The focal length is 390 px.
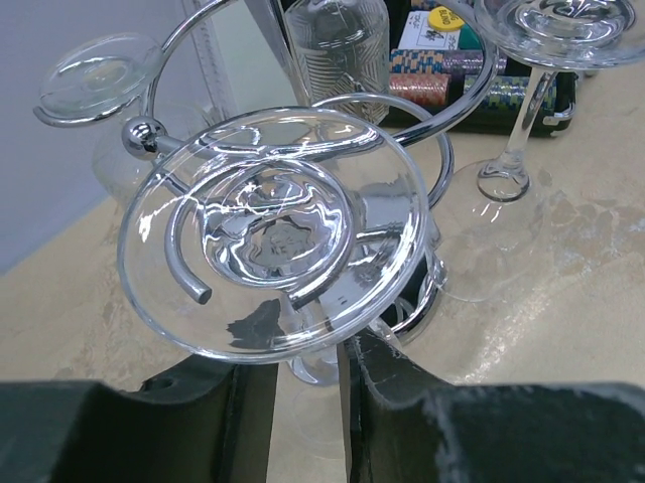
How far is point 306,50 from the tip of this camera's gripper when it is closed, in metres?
0.172

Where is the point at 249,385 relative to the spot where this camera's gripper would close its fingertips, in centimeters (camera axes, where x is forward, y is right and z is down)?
(-6.4, -0.9, 0.6)

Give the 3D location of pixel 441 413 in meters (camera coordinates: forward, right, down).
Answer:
(0.033, 0.009, 0.014)

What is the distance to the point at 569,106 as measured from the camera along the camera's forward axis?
0.379m

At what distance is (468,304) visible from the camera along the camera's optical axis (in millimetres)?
332

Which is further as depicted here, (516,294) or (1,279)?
(1,279)

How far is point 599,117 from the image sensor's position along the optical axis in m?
0.408

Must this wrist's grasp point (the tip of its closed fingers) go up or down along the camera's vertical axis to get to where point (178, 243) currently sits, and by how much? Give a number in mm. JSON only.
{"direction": "up", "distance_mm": 25}

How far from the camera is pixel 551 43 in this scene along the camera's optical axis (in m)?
0.143

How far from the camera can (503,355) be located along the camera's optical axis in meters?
0.306

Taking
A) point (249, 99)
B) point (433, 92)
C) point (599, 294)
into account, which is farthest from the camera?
point (433, 92)

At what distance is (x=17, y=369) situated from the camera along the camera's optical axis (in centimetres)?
37.6

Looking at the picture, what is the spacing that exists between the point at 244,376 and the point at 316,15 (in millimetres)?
225

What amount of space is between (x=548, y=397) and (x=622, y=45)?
0.158m

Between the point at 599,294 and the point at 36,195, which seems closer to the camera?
the point at 599,294

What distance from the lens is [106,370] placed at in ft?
1.177

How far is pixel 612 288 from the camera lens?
317mm

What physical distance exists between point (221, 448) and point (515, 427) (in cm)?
4.8

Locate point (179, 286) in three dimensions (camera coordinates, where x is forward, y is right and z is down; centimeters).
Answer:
(8.8, -3.3, 0.9)

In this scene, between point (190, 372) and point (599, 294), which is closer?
point (190, 372)

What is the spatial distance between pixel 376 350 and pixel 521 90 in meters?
0.389

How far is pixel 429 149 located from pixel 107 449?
42.8 cm

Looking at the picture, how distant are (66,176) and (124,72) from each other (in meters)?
0.365

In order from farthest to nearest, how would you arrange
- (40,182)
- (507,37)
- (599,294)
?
1. (40,182)
2. (599,294)
3. (507,37)

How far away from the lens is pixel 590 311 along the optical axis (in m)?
0.312

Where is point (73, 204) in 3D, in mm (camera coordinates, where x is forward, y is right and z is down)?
(483, -318, -50)

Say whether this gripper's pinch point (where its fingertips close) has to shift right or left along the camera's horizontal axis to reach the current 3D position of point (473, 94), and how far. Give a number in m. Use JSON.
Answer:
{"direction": "right", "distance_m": 0.058}
